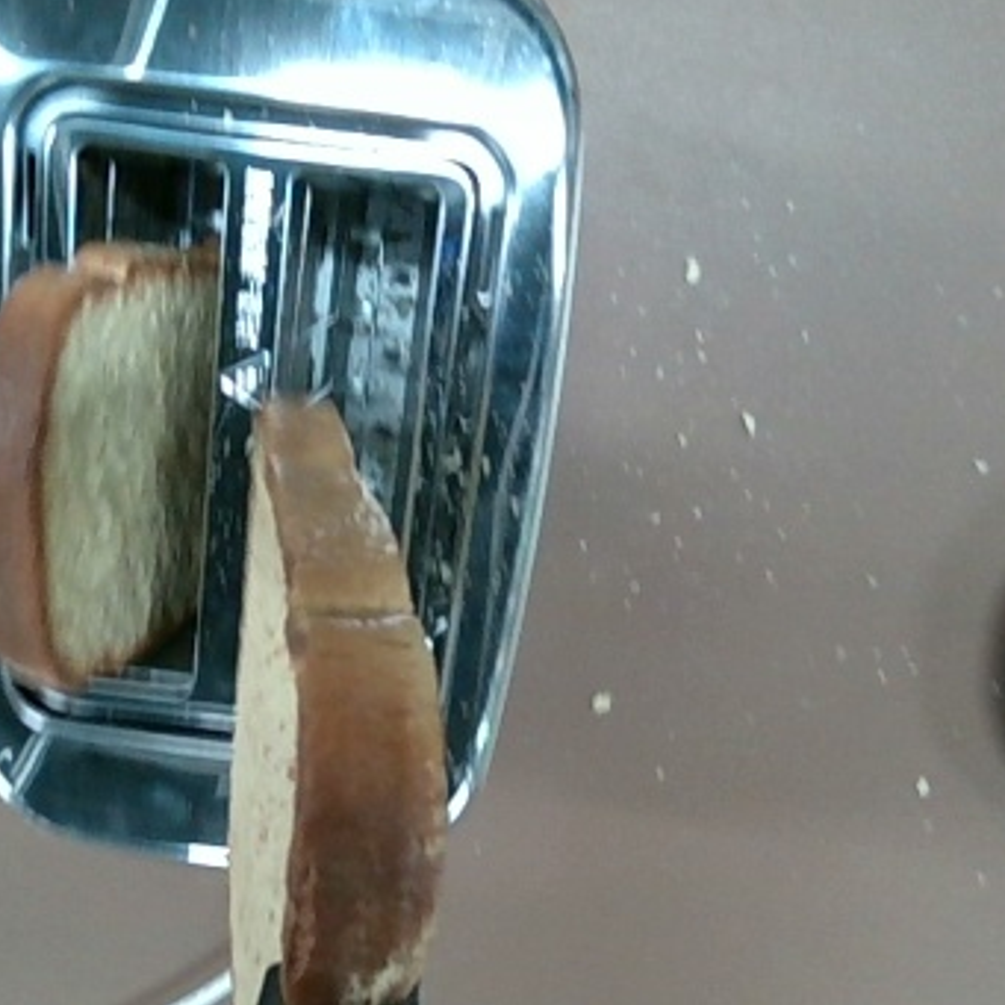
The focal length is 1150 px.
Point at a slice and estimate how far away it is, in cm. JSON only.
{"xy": [89, 405], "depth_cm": 25.8}
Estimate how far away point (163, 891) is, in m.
0.538
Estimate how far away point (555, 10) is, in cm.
41.6
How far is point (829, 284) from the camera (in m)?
0.443
